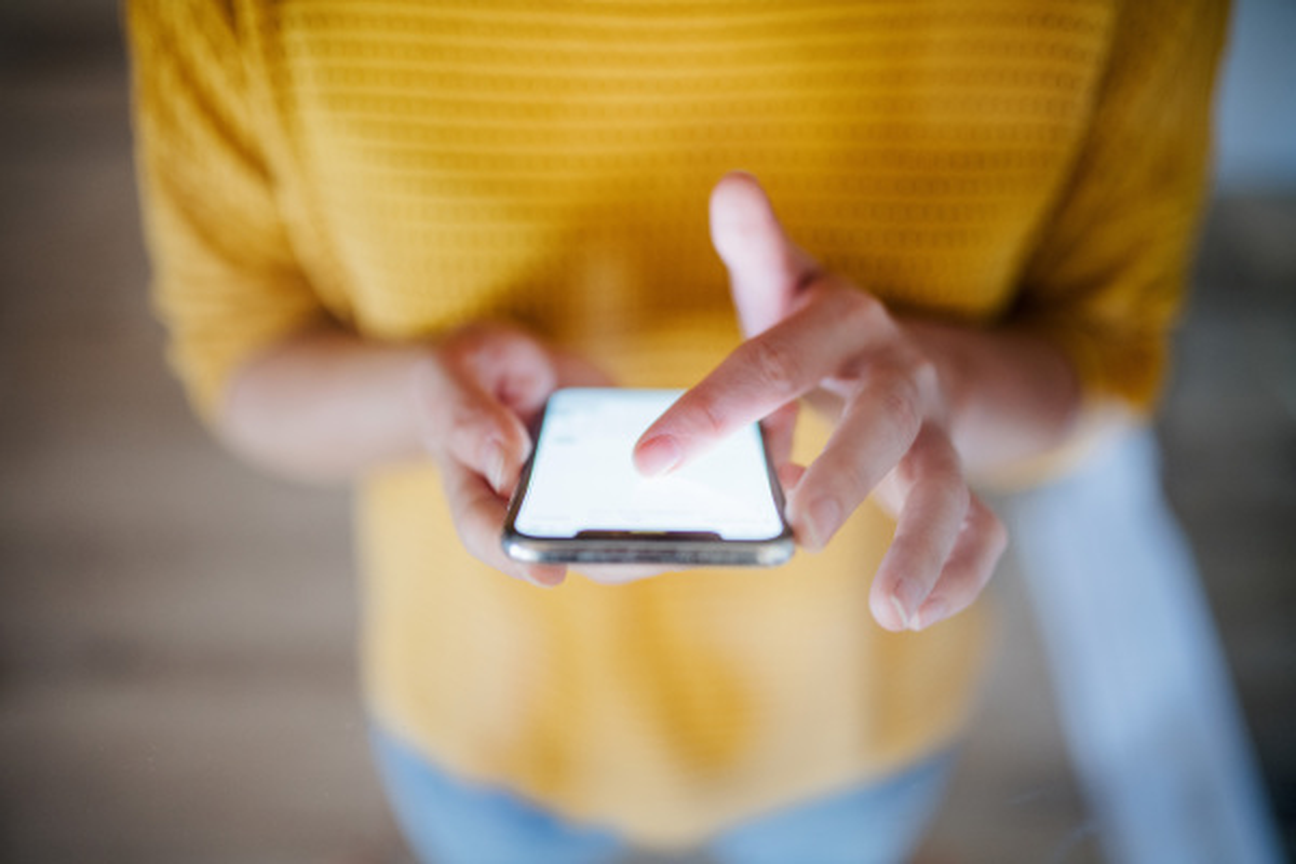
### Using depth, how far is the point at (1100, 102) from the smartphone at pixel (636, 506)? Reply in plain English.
Straight line: 23.5 centimetres.

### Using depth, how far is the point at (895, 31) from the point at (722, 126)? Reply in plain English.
Straight line: 6.4 centimetres.

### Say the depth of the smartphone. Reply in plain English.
Looks like 24.7 centimetres.

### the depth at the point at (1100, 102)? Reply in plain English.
The point at (1100, 102) sits about 34.0 centimetres away.

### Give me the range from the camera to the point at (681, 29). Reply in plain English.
Approximately 31.3 centimetres.

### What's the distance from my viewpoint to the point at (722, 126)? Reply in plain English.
The point at (722, 126) sits about 32.4 centimetres away.

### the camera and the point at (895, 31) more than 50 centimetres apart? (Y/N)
N

